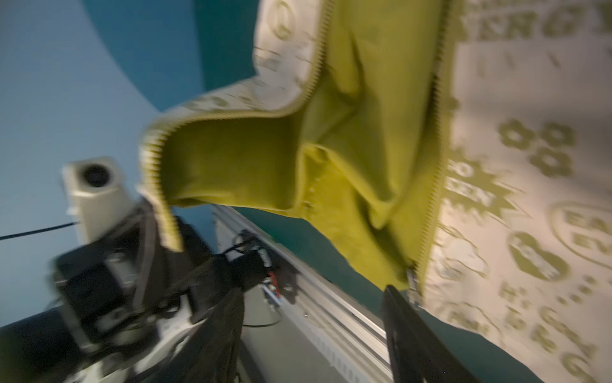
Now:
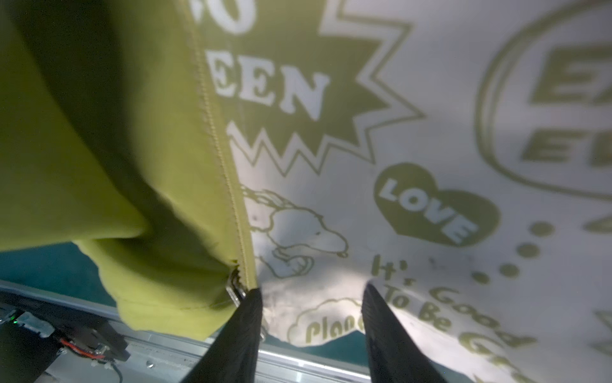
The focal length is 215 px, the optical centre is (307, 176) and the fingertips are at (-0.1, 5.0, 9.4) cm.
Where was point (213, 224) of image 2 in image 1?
[406, 236]
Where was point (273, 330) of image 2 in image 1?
[426, 306]
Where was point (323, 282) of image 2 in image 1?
[466, 289]
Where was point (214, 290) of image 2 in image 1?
[399, 270]
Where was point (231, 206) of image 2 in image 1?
[426, 229]
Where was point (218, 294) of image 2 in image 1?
[400, 273]
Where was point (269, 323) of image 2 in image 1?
[424, 301]
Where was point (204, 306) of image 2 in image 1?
[394, 275]
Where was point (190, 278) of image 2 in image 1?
[391, 259]
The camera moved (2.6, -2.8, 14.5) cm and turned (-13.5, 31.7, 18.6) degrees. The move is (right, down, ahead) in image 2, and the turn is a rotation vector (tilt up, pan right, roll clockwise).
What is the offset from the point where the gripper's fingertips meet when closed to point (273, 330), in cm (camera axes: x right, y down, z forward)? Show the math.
Same point in image 1: (426, 306)
Lens distortion: small
Without the rotation = (426, 306) rotated by (13.5, -31.7, -18.6) degrees = (314, 214)
Disparity in y = 214 − 330 = -116 px
Pixels from centre = 214 − 176 = 38 px
Depth = (focal length × move down − pixels from centre × move ahead) ÷ disparity = (215 × (-2.8) − 38 × 14.5) ÷ (-116) = (-602 − 551) ÷ (-116) = -1153 ÷ (-116) = 9.9 cm
Right of the camera ≈ -1.6 cm
Down from the camera ≈ 6.7 cm
Offset = (right, down, depth) − fingertips = (-1.6, 6.7, 9.9) − (-0.1, 5.0, 9.4) = (-1.5, 1.7, 0.5) cm
Between the fingers? maybe
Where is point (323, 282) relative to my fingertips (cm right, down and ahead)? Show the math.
Same point in image 1: (466, 289)
Lens distortion: small, but non-square pixels can throw off triangulation
Depth by eye ≈ 8.8 cm
Right of the camera ≈ 0.7 cm
Down from the camera ≈ 4.0 cm
Offset = (right, down, depth) − fingertips = (0.7, 4.0, 8.8) − (-0.1, 5.0, 9.4) = (0.8, -1.0, -0.6) cm
Between the fingers? maybe
